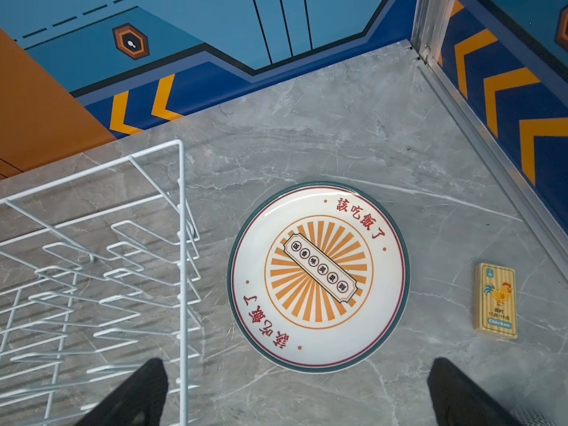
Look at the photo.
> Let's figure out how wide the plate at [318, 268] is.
6.9 inches
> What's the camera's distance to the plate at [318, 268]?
10.4 inches
